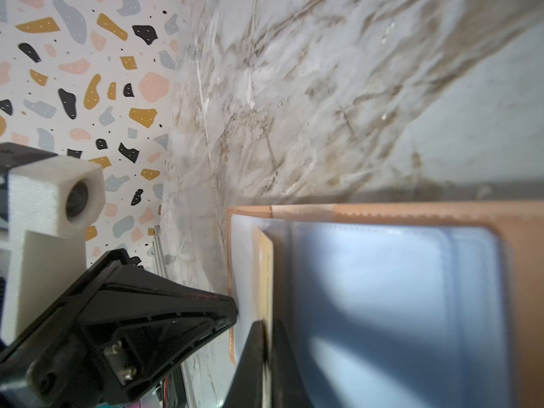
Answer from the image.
The card seen at (266, 268) lies at roughly 12 cm from the camera.
The real-world distance between pixel (412, 89) and the card seen at (266, 268) is approximately 9 cm.
The distance from the camera to pixel (312, 311) is 10 cm.
From the lens, pixel (412, 89) is about 7 cm away.
The distance from pixel (207, 380) to pixel (312, 311) is 18 cm.
